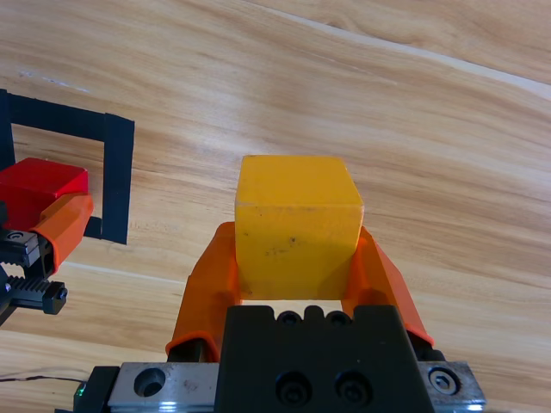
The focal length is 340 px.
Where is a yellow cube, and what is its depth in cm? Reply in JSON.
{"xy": [299, 206], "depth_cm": 10.6}
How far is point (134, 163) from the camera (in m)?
0.244
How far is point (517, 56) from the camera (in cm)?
21.8
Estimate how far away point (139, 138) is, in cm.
23.6
